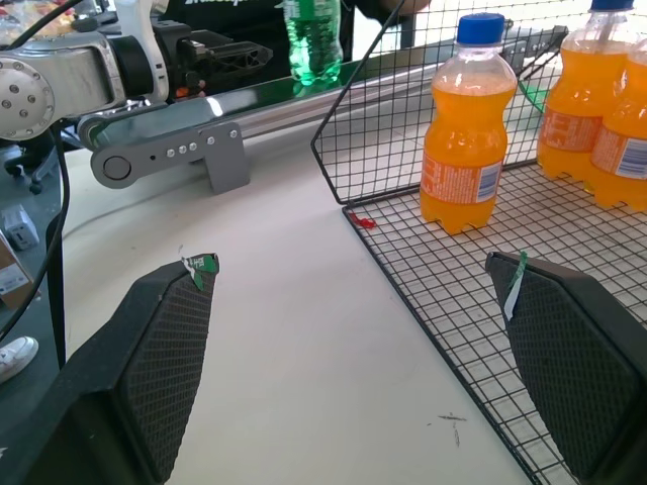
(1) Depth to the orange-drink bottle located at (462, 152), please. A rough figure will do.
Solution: 29 centimeters
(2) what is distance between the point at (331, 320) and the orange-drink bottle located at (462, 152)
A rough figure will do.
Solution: 15 centimeters
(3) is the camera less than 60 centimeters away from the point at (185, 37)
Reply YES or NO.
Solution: YES
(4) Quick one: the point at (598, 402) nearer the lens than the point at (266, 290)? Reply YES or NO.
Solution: YES
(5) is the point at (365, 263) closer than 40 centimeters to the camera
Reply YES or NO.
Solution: YES
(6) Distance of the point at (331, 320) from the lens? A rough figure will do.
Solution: 27 centimeters
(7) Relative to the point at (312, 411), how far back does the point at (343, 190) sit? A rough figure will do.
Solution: 18 centimeters
